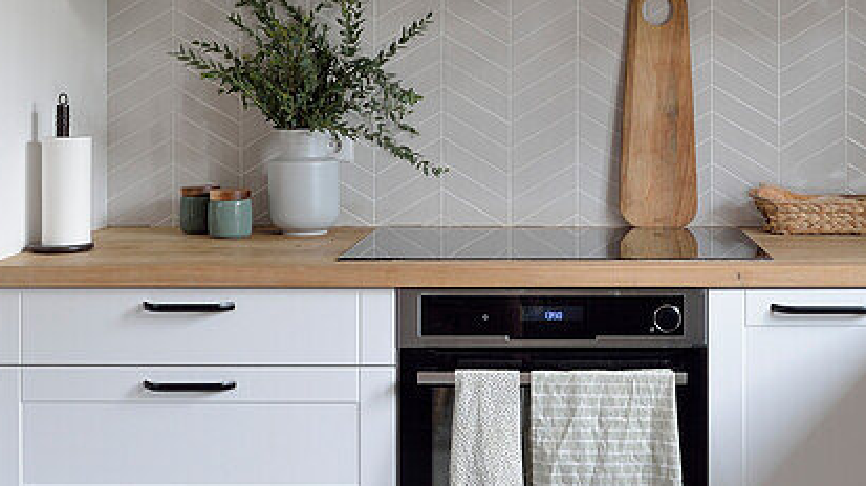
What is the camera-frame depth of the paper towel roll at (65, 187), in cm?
259.8
